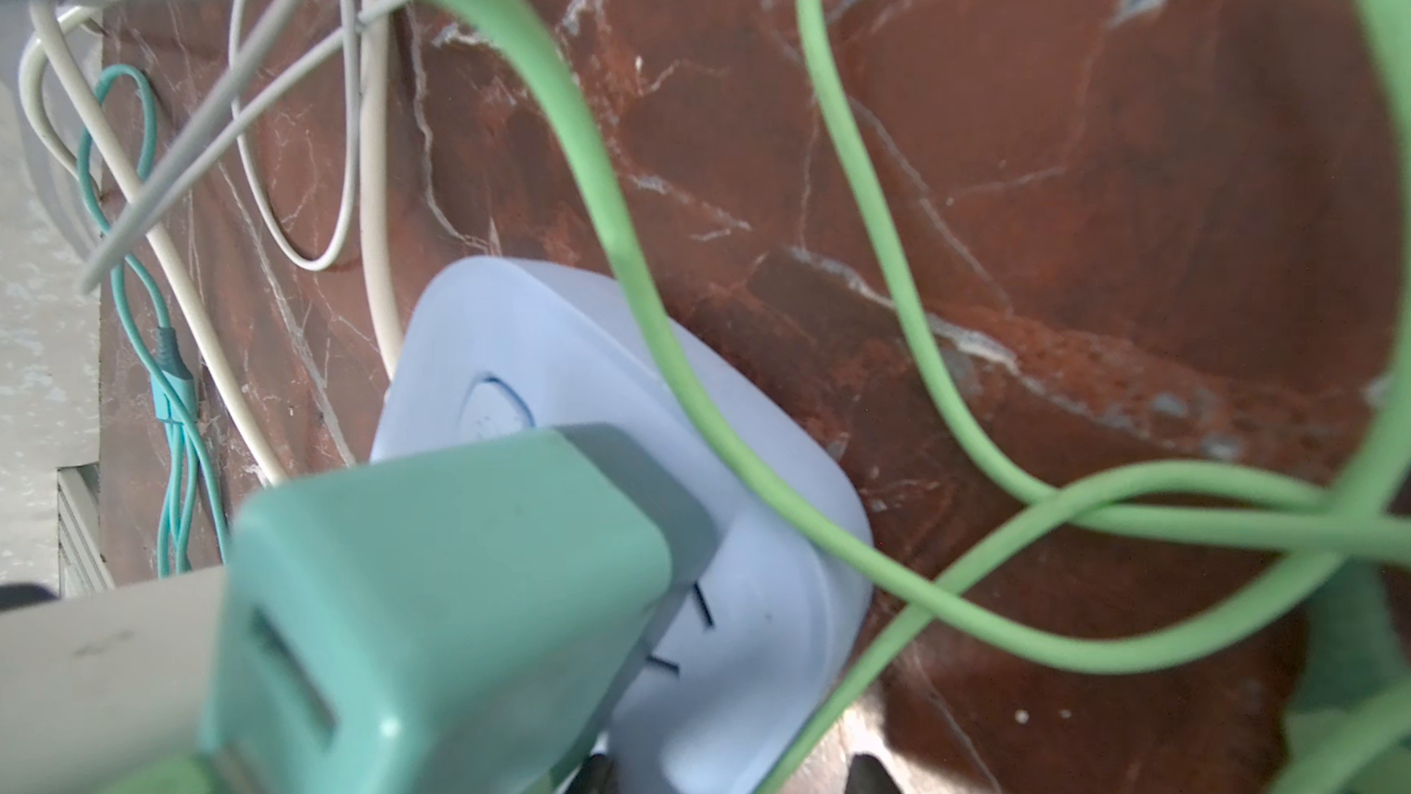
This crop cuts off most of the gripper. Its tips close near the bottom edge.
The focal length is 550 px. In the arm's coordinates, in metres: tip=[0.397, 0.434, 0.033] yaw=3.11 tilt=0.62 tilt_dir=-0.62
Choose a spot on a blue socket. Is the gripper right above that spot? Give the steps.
Blue socket: pixel (727, 648)
Spot straight below the gripper: (719, 778)
Offset right in the image ~ 0.006 m
Offset up in the image ~ 0.026 m
Image right, in the arm's axes = (cos(yaw), sin(yaw)) = (cos(3.11), sin(3.11)) = (-1.000, 0.032)
Image up, in the arm's axes = (-sin(yaw), cos(yaw)) = (-0.032, -1.000)
Move = offset right * image right + offset up * image up = 0.006 * (-1.000, 0.032) + 0.026 * (-0.032, -1.000) = (-0.007, -0.026) m
Target = tip + move = (0.397, 0.434) + (-0.007, -0.026) = (0.390, 0.408) m
Length of the move = sqrt((-0.007)**2 + (-0.026)**2) = 0.027 m
Lined up (within 0.02 m)? 0.027 >= 0.02, so no
